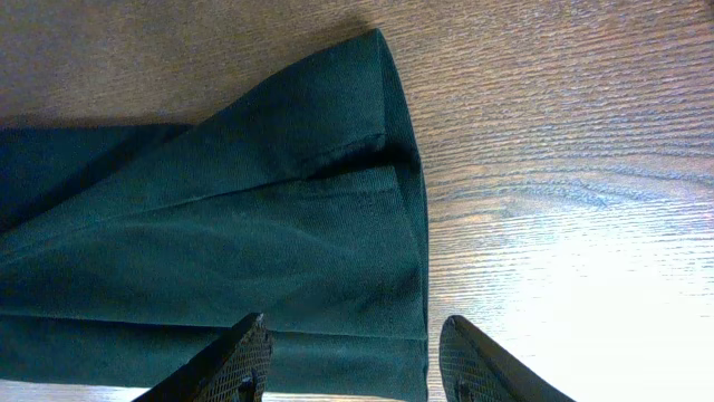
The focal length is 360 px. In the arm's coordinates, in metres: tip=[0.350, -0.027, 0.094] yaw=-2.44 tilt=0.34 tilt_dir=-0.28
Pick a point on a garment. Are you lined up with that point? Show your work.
Garment: pixel (182, 227)
Going straight down, the gripper lands at: (390, 241)
Error right in the picture ≈ -0.120 m
Error up in the picture ≈ 0.002 m
Picture right, in the arm's axes = (cos(yaw), sin(yaw)) = (cos(-2.44), sin(-2.44)) = (-0.764, -0.645)
Picture up, in the arm's axes = (-sin(yaw), cos(yaw)) = (0.645, -0.764)
Move = error right * picture right + error up * picture up = -0.120 * (-0.764, -0.645) + 0.002 * (0.645, -0.764) = (0.093, 0.076) m
Target = tip + move = (0.350, -0.027) + (0.093, 0.076) = (0.443, 0.049) m
Length of the move = sqrt(0.093^2 + 0.076^2) = 0.120 m
Lined up (within 0.02 m)? 0.120 >= 0.02, so no
